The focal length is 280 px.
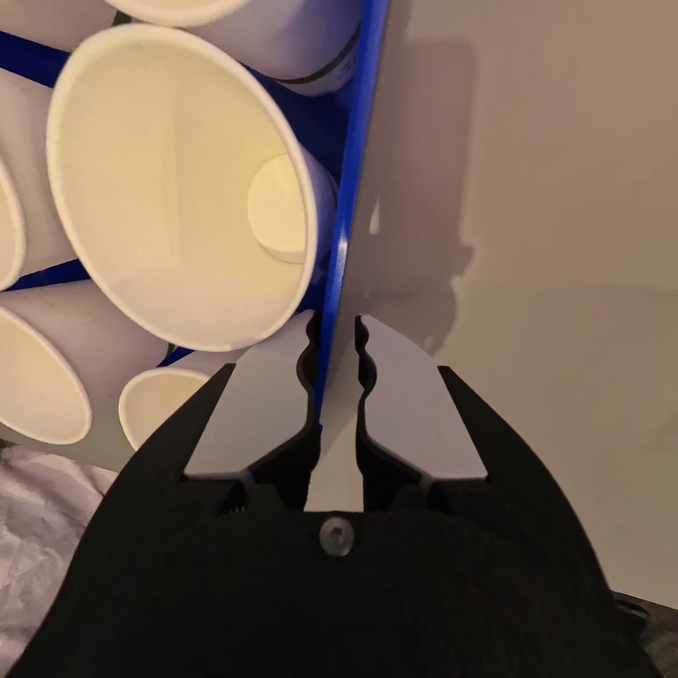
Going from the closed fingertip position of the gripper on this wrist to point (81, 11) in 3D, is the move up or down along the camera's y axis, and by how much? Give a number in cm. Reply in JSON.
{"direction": "up", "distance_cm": 12.3}

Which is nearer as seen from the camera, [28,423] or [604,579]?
[604,579]

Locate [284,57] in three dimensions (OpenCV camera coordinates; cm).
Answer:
(-1.9, -9.6, 9.7)

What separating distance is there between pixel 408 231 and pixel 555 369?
0.457 ft

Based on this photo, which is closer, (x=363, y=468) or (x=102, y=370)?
(x=363, y=468)

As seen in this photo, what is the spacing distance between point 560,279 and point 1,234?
267 millimetres

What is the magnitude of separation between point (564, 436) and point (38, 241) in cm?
32.9

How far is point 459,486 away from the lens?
6.0 cm

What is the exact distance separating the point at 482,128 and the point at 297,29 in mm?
109

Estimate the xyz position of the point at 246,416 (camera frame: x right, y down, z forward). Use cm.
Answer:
(-2.4, 2.0, 7.5)

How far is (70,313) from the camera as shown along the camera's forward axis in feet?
0.476

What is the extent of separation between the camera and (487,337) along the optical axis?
0.196 metres

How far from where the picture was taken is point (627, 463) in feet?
0.714

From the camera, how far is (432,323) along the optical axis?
0.656ft

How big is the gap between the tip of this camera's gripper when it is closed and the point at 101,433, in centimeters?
37.6

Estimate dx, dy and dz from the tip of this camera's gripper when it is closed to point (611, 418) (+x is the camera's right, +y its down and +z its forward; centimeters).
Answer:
(19.6, 6.7, 6.1)

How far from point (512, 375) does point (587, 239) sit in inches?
3.73

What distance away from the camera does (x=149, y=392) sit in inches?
5.26

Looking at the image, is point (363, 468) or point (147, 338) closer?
point (363, 468)

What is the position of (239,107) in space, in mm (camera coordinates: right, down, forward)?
(-33, -76, 94)

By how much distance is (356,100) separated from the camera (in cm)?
7.9

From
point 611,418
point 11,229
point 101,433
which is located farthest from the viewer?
point 101,433

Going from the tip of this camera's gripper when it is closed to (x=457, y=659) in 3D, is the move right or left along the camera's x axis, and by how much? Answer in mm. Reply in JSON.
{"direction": "right", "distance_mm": 16}

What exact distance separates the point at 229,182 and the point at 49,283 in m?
0.146

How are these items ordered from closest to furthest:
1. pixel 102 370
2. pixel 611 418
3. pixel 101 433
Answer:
pixel 102 370, pixel 611 418, pixel 101 433

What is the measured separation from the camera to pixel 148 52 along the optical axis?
0.075 m

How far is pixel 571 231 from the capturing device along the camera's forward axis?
0.160m
